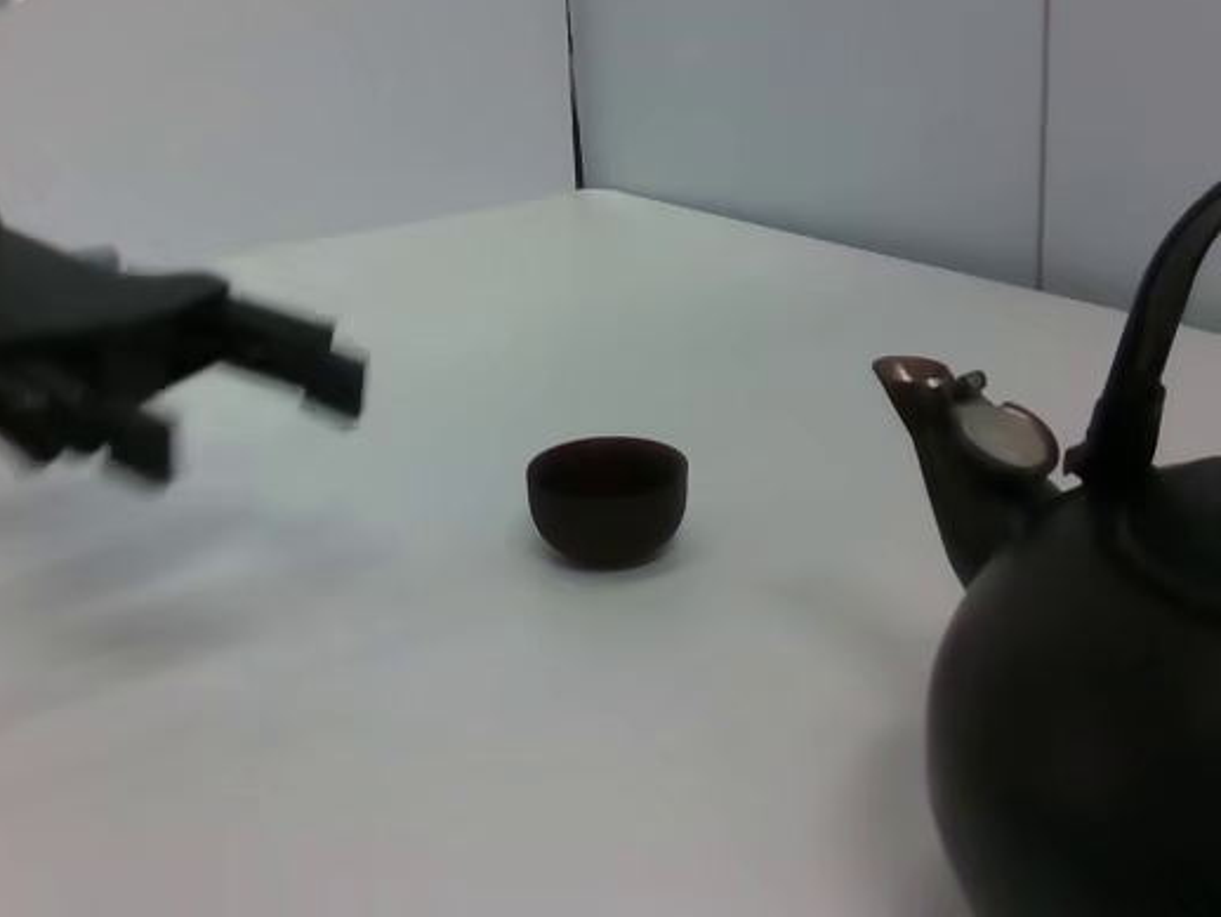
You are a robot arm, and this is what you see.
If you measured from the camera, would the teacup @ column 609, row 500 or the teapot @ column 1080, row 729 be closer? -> the teapot
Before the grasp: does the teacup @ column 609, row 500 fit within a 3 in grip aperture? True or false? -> true
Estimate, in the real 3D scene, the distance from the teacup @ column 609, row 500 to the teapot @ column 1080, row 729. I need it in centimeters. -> 21.4 cm
